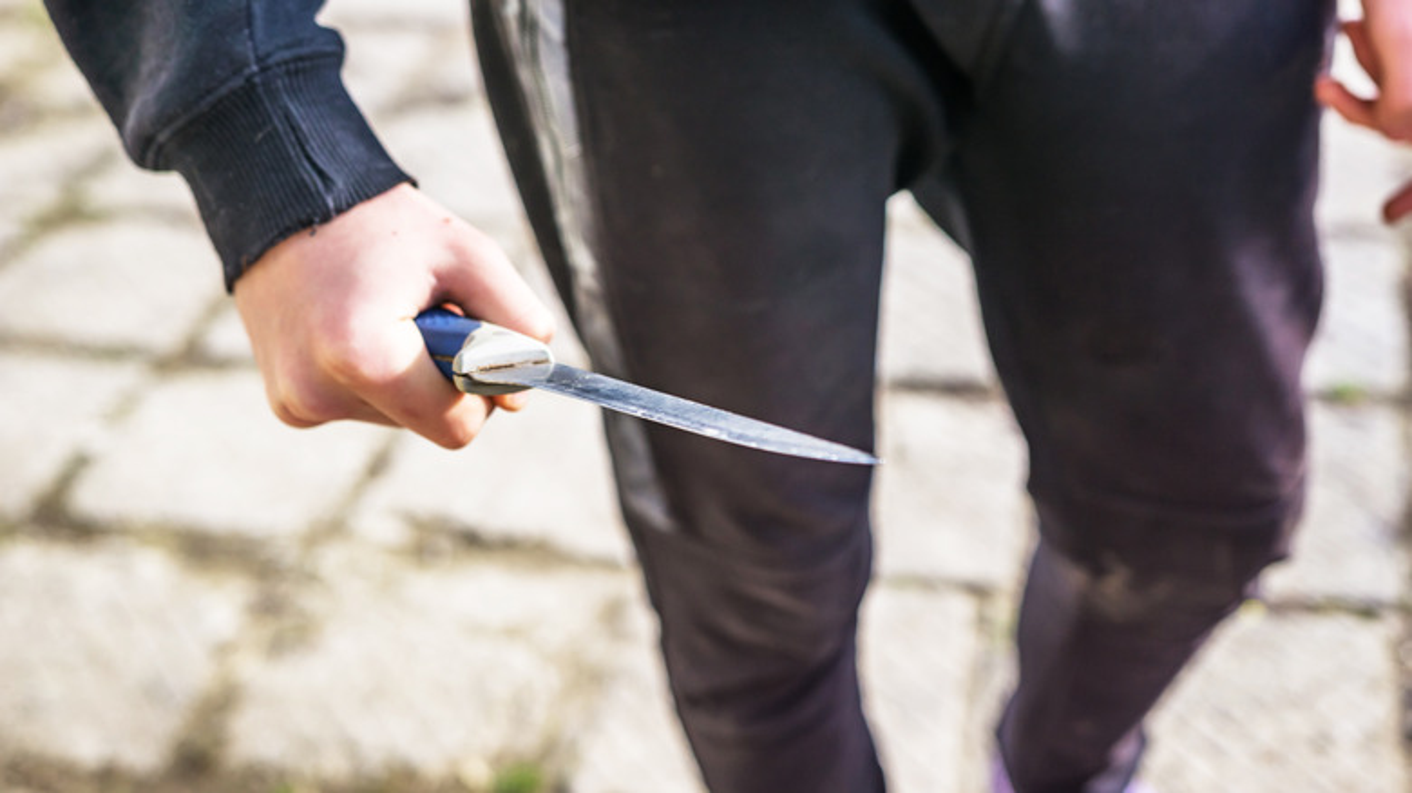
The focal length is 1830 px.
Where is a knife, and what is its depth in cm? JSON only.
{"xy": [536, 366], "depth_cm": 60.7}
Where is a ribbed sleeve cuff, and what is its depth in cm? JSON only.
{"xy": [277, 160], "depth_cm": 65.2}
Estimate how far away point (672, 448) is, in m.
0.776
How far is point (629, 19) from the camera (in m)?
0.669
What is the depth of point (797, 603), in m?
0.795
